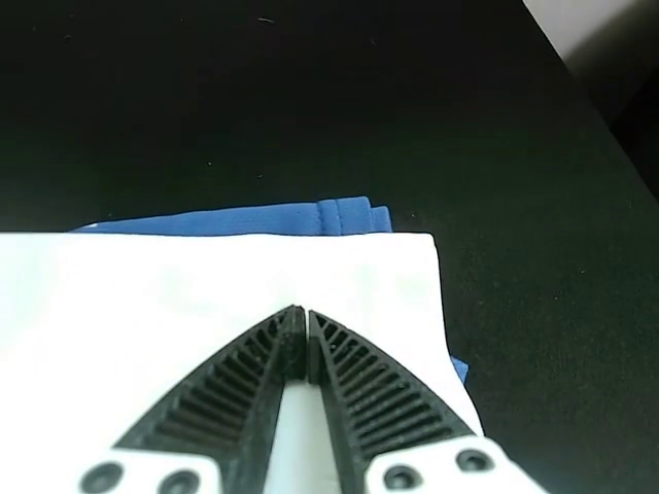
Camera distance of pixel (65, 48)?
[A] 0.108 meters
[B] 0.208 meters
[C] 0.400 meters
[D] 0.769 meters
B
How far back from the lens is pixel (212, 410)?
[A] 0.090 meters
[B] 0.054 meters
A
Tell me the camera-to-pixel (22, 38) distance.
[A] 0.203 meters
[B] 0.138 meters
A
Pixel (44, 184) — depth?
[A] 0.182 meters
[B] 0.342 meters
A
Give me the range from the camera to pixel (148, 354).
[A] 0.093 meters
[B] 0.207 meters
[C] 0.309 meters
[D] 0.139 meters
D
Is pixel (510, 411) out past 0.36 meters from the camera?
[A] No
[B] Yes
A
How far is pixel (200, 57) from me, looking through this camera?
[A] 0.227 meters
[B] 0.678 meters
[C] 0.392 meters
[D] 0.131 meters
A
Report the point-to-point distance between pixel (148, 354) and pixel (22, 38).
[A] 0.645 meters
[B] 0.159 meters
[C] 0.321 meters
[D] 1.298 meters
B
